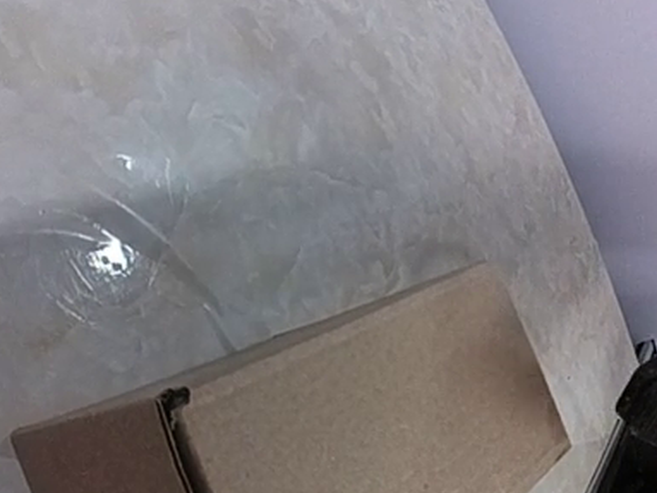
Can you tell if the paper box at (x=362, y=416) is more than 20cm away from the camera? No
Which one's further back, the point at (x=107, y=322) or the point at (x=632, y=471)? The point at (x=632, y=471)
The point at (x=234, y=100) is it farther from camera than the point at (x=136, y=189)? Yes
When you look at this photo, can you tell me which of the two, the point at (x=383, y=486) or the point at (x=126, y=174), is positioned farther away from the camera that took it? The point at (x=126, y=174)
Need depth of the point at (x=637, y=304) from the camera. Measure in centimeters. 64.1cm
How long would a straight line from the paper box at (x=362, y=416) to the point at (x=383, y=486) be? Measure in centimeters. 1.4cm
